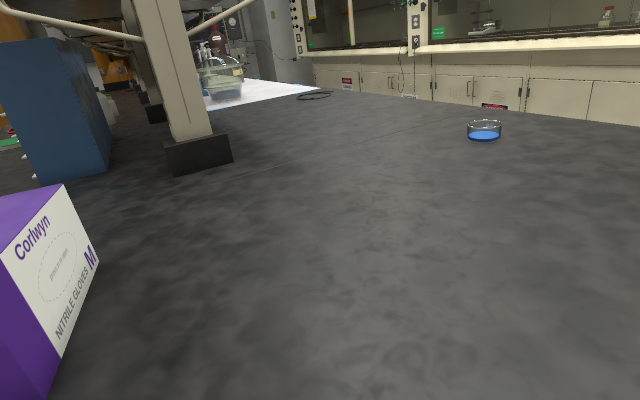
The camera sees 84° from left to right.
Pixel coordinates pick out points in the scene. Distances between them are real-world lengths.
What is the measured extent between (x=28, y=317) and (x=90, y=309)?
105 millimetres

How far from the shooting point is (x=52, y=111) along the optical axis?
2.786ft

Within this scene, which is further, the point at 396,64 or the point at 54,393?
the point at 396,64

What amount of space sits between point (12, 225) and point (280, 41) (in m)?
6.584

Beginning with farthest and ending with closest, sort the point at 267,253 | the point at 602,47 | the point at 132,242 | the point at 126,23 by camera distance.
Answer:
the point at 602,47, the point at 126,23, the point at 132,242, the point at 267,253

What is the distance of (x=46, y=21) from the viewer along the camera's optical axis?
660 mm

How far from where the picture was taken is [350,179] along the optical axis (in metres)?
0.680

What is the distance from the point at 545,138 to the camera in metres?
0.751

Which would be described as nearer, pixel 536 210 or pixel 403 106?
pixel 536 210

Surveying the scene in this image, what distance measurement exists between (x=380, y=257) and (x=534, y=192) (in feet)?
0.936

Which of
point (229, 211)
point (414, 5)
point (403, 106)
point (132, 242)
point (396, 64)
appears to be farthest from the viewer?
point (396, 64)

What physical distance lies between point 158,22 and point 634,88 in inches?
101.13

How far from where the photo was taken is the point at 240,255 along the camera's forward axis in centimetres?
48.3

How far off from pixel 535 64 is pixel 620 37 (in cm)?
53.3

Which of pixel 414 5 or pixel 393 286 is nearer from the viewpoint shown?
pixel 393 286

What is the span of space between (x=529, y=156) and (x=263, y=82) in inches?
85.18

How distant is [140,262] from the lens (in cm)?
49.9

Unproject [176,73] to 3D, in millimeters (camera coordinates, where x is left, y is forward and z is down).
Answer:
(313, 771, -276)

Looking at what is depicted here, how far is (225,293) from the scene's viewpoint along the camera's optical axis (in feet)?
1.354

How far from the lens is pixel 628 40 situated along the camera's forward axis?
198.0 cm

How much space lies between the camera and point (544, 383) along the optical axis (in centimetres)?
26.7

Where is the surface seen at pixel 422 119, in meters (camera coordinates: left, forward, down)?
(-0.297, 1.025, -0.233)

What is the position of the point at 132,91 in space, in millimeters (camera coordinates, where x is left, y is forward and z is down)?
(1744, 3290, -1009)
